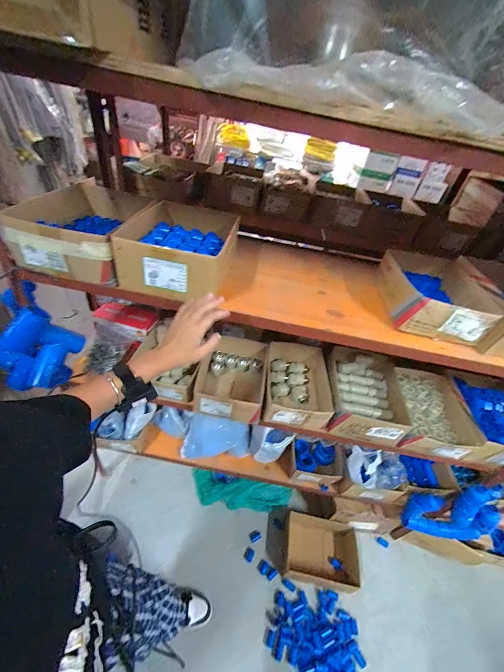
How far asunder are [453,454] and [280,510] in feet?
2.659

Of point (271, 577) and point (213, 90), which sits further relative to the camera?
point (271, 577)

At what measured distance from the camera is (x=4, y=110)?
0.949 metres

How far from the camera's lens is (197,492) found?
1332 millimetres

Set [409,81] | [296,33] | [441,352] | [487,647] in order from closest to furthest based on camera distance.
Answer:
[409,81] → [296,33] → [441,352] → [487,647]

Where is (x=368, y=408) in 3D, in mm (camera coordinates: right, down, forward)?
(380, 237, 908)

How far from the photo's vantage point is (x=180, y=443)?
3.764 ft

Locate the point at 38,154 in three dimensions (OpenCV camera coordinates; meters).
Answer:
(-0.976, -0.832, 1.269)

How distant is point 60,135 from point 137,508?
176.3 centimetres

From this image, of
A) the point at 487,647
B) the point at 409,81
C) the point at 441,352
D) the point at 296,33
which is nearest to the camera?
the point at 409,81

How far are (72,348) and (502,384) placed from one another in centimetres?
146.2

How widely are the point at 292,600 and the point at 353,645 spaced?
0.804 feet

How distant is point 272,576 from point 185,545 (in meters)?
0.392

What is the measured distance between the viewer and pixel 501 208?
3.397 ft

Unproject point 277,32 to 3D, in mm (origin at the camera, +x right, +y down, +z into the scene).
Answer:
(37, -441, 403)

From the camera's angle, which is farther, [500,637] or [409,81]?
[500,637]

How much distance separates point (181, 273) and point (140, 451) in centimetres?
86.6

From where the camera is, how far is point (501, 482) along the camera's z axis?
2.913 ft

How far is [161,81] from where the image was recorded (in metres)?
0.381

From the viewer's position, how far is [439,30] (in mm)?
348

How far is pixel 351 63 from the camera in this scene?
361 mm

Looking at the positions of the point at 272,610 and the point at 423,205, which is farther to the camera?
the point at 423,205

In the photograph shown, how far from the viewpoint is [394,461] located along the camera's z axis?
106.0 centimetres
